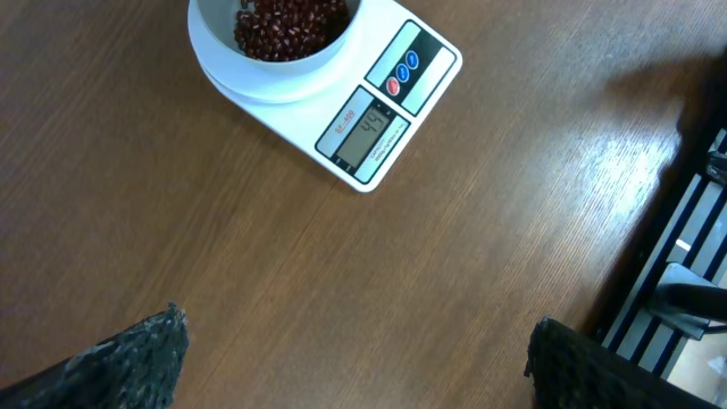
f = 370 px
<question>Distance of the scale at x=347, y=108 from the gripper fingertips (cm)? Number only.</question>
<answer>24.7</answer>
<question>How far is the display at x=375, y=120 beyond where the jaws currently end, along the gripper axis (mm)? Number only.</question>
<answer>245</answer>
